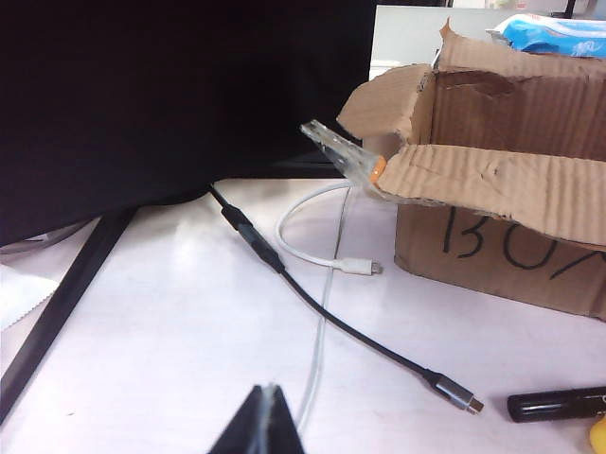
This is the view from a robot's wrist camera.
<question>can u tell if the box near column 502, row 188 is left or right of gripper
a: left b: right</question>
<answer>b: right</answer>
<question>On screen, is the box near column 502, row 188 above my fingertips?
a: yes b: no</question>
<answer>a: yes</answer>
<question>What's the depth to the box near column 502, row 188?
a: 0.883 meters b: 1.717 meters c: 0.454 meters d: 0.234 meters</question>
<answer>d: 0.234 meters</answer>
